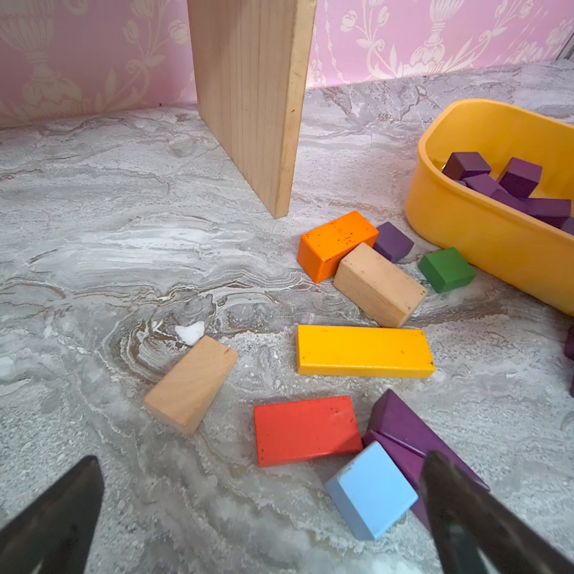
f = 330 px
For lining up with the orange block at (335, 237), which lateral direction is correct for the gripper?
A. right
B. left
A.

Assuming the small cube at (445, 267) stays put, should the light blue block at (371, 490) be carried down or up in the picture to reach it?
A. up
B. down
A.

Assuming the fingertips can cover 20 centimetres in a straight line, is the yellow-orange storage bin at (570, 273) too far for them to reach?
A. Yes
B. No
A.

